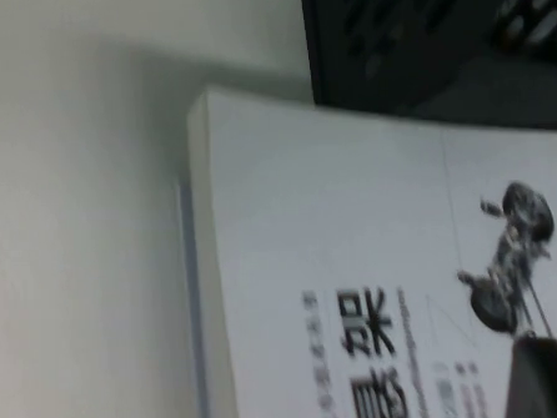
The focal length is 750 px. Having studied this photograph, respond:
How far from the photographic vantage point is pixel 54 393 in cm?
25.8

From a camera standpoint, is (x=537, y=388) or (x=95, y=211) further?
(x=95, y=211)

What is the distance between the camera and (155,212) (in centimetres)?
30.1

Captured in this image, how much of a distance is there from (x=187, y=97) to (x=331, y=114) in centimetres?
6.3

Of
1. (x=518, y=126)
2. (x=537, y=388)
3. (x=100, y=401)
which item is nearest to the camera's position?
(x=537, y=388)

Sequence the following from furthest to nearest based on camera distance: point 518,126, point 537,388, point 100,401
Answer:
point 518,126 > point 100,401 > point 537,388

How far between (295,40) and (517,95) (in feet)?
0.394

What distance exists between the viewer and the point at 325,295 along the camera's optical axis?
11.47 inches

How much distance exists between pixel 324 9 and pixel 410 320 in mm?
152

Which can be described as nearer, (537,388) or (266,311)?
(537,388)

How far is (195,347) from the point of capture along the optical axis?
0.291 metres

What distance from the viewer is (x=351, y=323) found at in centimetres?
29.2

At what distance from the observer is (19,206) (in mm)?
272

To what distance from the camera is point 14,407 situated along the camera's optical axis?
0.250 metres

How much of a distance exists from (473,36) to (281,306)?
0.392 feet

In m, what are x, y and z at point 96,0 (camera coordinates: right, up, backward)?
(-0.077, 0.088, -0.318)

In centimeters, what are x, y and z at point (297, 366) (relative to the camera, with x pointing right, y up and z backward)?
(0.7, -5.8, -27.7)

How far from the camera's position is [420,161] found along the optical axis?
329 mm

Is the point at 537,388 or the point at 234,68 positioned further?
the point at 234,68

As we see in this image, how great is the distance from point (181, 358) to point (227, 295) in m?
0.033

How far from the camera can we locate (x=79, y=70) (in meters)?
0.303

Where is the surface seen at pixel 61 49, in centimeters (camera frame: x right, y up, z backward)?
(-8.7, 6.4, -30.2)
